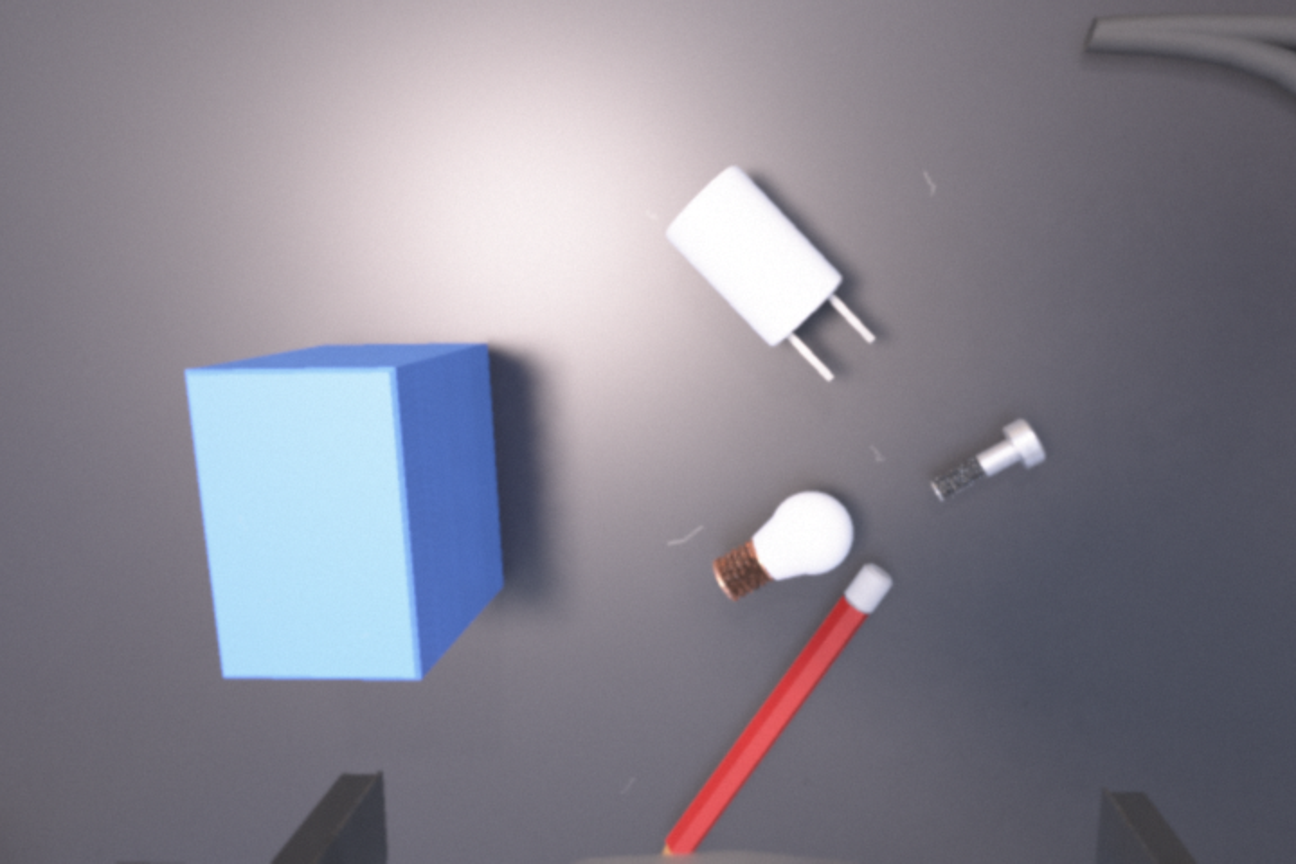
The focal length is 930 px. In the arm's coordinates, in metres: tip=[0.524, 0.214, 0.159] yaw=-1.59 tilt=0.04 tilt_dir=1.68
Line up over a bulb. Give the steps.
Bulb: pixel (789, 546)
Spot straight below the gripper: (764, 535)
Offset right in the image ≈ 0.006 m
Offset up in the image ≈ -0.001 m
Image right, in the arm's axes = (cos(yaw), sin(yaw)) = (cos(-1.59), sin(-1.59)) = (-0.019, -1.000)
Image up, in the arm's axes = (-sin(yaw), cos(yaw)) = (1.000, -0.019)
Move = offset right × image right + offset up × image up = 0.006 × (-0.019, -1.000) + (-0.001) × (1.000, -0.019) = (-0.001, -0.006) m
New position = tip + move = (0.524, 0.214) + (-0.001, -0.006) = (0.523, 0.208) m
Distance to move = √((-0.001)² + (-0.006)²) = 0.006 m
Lined up already (within 0.02 m)? 0.006 < 0.02, so yes
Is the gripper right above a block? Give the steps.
Block: pixel (348, 506)
Spot straight below the gripper: (764, 535)
Offset right in the image ≈ -0.081 m
Offset up in the image ≈ 0.016 m
Image right, in the arm's axes = (cos(yaw), sin(yaw)) = (cos(-1.59), sin(-1.59)) = (-0.019, -1.000)
Image up, in the arm's axes = (-sin(yaw), cos(yaw)) = (1.000, -0.019)
Move = offset right × image right + offset up × image up = -0.081 × (-0.019, -1.000) + 0.016 × (1.000, -0.019) = (0.018, 0.081) m
New position = tip + move = (0.524, 0.214) + (0.018, 0.081) = (0.542, 0.295) m
Distance to move = √(0.018² + 0.081²) = 0.083 m
Lined up (within 0.02 m)? 0.083 ≥ 0.02, so no
